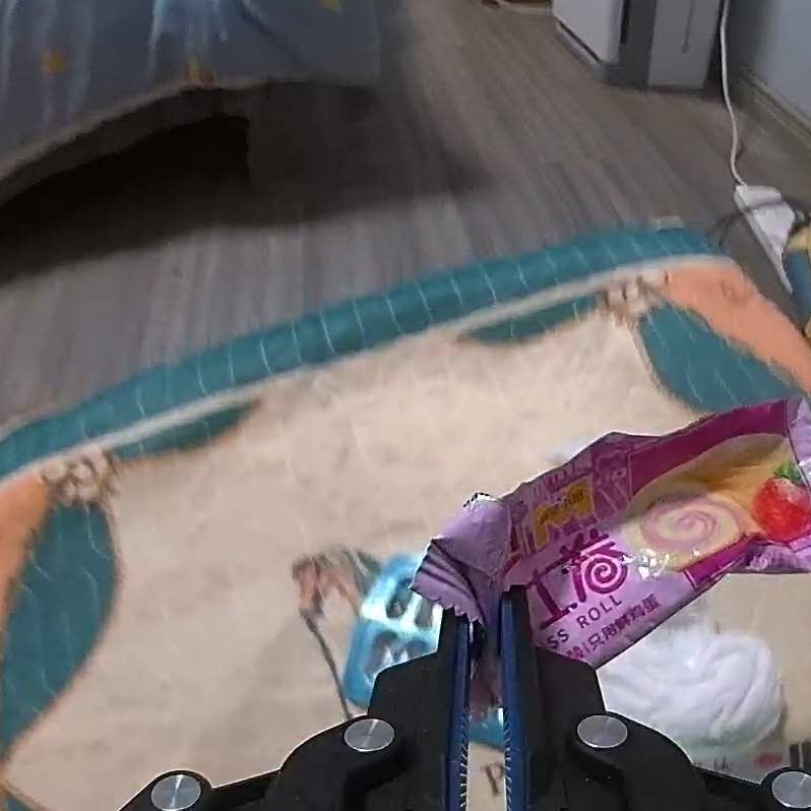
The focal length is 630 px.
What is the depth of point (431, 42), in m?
1.22
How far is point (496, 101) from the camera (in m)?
1.01
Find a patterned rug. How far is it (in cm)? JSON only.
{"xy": [191, 555], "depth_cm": 27.3}
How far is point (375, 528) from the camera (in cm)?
28.4
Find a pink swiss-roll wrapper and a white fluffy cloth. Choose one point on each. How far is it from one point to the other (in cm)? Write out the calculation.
Pink swiss-roll wrapper: pixel (626, 532), depth ~ 13.2 cm
White fluffy cloth: pixel (699, 683), depth ~ 22.4 cm
Offset in the image plane ~ 8.9 cm
Depth offset = 22.4 - 13.2 = 9.2 cm
Total distance = sqrt(offset in the image plane**2 + depth offset**2) = sqrt(8.9**2 + 9.2**2) = 12.8 cm
